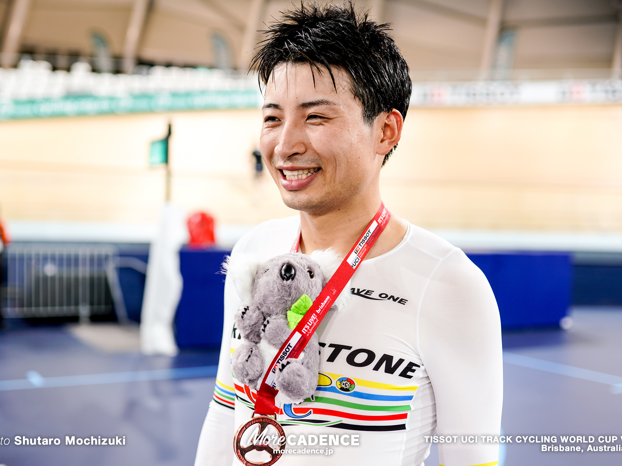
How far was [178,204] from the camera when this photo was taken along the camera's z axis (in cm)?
1285

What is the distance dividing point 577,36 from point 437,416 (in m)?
20.7

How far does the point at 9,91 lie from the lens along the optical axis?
15750 millimetres

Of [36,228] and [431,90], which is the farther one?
[431,90]

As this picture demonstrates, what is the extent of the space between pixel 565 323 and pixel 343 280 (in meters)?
8.37

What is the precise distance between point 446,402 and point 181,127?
16.8 meters

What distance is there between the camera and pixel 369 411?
41.8 inches

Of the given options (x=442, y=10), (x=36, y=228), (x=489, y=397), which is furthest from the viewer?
(x=442, y=10)

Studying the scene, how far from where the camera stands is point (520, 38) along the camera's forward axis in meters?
18.5

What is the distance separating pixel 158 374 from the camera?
5028 millimetres

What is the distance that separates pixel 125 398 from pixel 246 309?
3.69 metres

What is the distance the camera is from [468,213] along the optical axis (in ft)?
44.0

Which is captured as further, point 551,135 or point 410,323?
point 551,135

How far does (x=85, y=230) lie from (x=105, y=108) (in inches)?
240

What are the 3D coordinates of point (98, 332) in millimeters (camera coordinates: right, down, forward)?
(-3038, 1420, 7040)

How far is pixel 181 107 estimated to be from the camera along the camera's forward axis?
52.5 ft

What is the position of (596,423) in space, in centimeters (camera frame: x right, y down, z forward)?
(228, 152, 403)

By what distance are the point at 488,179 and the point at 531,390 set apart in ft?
40.9

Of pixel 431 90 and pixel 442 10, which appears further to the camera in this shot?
pixel 442 10

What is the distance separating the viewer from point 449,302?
1.05 meters

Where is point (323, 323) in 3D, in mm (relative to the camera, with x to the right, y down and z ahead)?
(27, 204, 1120)

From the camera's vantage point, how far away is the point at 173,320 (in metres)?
6.24

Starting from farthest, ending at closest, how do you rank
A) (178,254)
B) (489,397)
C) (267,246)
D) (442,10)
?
(442,10)
(178,254)
(267,246)
(489,397)
